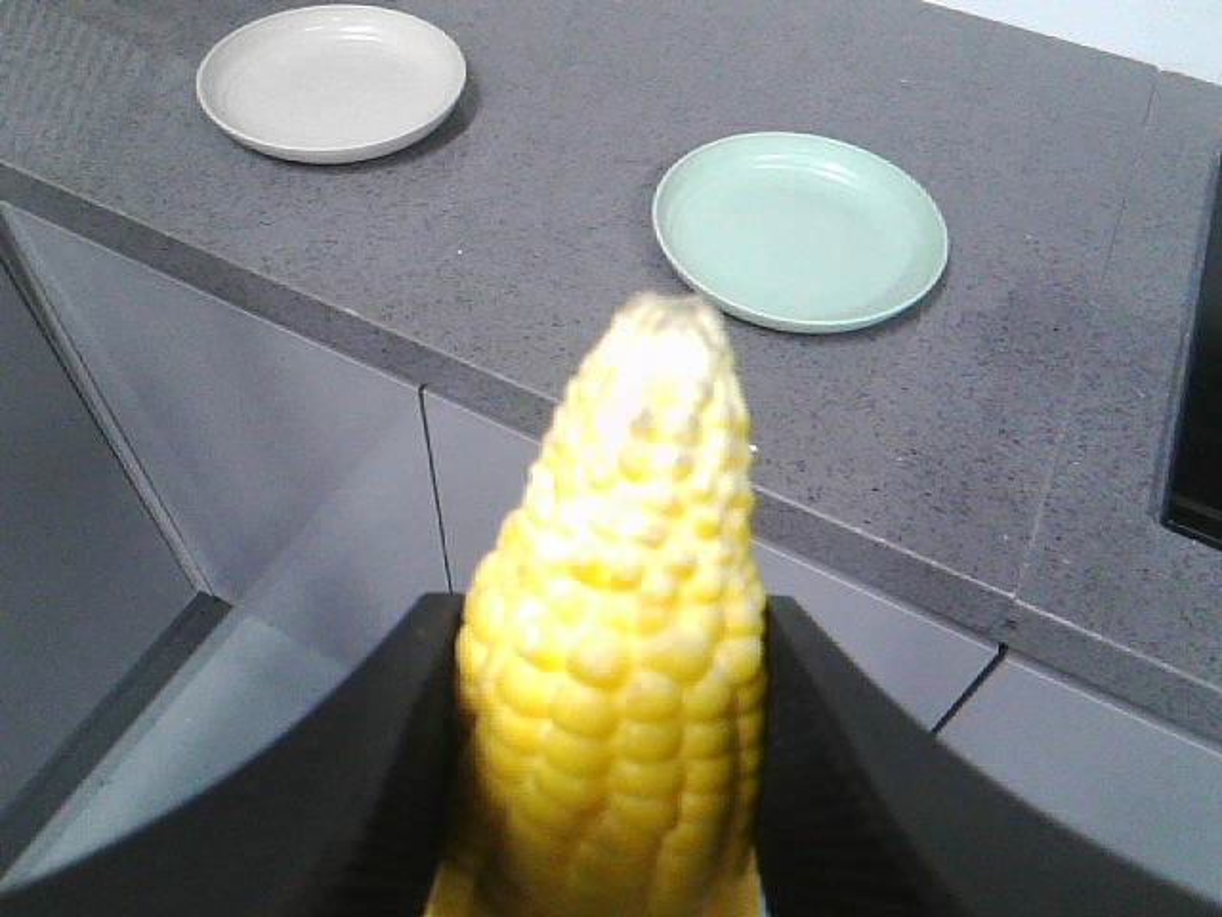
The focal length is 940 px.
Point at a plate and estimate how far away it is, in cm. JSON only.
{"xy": [799, 230], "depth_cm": 67.4}
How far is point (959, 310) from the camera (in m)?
0.639
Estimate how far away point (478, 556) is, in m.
0.802
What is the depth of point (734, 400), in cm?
10.9
